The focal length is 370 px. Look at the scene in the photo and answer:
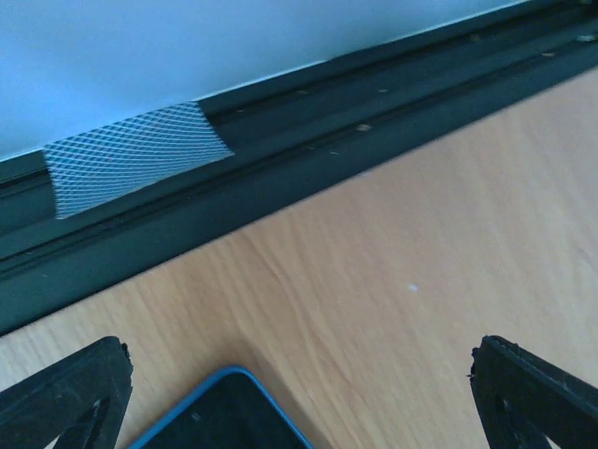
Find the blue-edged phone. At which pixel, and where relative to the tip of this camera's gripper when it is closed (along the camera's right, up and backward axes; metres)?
(228, 417), offset (-0.030, -0.047, -0.060)

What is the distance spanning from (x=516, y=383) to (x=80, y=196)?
6.92 inches

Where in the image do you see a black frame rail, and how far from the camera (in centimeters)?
[280,159], 19.3 centimeters

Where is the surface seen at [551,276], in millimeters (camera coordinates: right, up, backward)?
(165, -33, -234)

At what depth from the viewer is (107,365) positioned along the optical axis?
8.5 cm

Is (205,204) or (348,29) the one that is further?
(348,29)

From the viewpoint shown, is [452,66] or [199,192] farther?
[452,66]

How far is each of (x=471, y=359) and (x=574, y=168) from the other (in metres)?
0.151

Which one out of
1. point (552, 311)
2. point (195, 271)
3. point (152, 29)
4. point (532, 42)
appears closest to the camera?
point (152, 29)

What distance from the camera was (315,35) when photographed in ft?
0.652

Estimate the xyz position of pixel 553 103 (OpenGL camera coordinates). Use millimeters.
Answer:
(175, 83, -246)

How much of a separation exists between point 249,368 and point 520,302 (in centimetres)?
17.1

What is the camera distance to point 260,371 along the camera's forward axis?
0.170 m

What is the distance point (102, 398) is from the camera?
82 millimetres

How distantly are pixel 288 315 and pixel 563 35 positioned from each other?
29.2cm

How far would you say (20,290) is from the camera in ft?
0.489

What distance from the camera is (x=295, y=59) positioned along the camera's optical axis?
21.0 cm

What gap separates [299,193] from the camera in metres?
0.192

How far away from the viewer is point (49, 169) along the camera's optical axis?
0.167m
